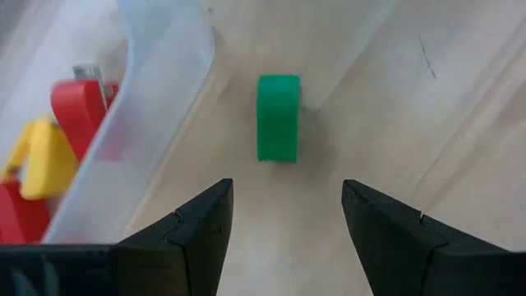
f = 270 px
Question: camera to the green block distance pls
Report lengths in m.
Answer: 0.110 m

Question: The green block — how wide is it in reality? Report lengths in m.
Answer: 0.017 m

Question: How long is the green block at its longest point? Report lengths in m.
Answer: 0.037 m

